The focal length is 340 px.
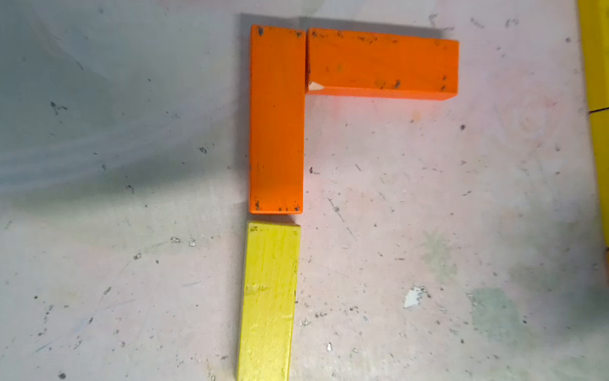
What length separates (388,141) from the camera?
0.204 metres

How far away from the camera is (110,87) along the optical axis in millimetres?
170

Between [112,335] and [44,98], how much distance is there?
0.117 m

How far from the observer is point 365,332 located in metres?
0.203

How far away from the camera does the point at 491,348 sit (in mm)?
223

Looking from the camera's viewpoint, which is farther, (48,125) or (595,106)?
(595,106)

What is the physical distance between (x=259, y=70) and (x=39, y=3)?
0.107 m

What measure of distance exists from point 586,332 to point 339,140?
224 millimetres

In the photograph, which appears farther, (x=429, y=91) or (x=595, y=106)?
(x=595, y=106)

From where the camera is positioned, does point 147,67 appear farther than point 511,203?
No

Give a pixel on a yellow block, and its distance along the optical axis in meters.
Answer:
(268, 309), 0.176 meters

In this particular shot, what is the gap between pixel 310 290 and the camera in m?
0.195

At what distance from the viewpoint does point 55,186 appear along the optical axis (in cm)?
16.5

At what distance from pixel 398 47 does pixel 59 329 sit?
0.744 ft

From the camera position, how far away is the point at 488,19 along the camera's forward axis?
21.7 centimetres

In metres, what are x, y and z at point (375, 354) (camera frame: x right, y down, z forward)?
(0.043, 0.096, 0.205)

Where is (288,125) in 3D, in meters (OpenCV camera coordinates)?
(-0.009, -0.030, 0.177)

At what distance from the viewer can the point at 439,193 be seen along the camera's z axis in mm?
212
